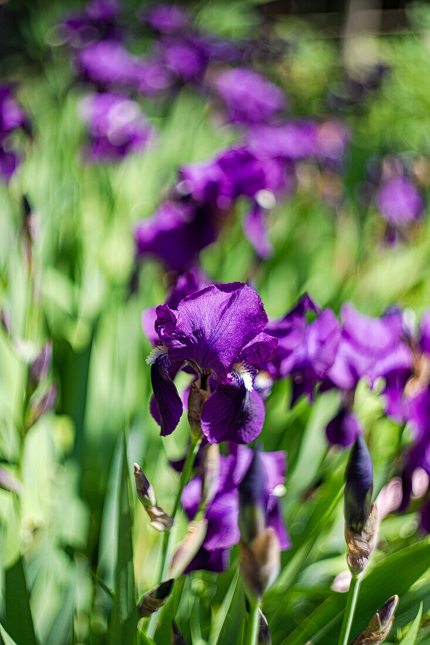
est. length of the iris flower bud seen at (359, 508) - 77mm
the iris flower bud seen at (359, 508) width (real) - 17mm
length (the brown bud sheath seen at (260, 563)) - 38mm
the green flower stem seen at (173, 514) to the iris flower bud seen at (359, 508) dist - 107mm
